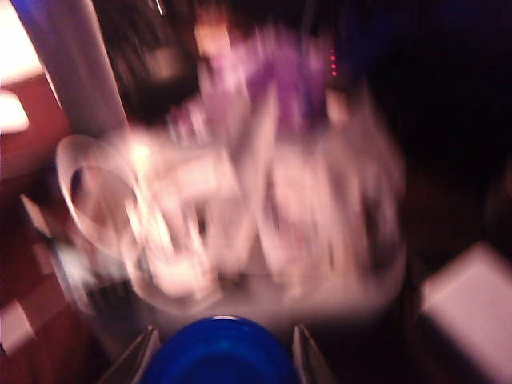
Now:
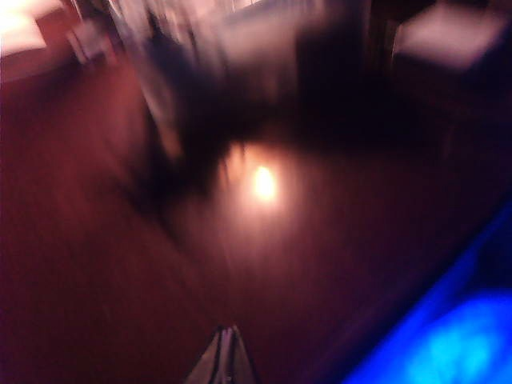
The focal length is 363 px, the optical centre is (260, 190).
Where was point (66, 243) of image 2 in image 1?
out of view
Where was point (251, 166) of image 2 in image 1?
out of view
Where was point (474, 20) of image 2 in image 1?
out of view
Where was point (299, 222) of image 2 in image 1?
out of view
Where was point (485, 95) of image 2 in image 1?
out of view
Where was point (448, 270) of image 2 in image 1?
out of view
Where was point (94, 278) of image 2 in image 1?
out of view
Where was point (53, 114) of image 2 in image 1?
out of view
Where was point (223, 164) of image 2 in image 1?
out of view
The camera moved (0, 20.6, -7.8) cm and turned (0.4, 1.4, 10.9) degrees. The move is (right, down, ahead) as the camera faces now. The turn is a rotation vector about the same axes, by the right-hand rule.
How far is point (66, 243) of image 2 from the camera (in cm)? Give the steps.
In image 1: out of view, so can't triangulate
Estimated depth ≈ 26.5 cm
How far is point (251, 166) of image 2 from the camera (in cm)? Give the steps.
In image 1: out of view, so can't triangulate
Estimated depth ≈ 30.0 cm
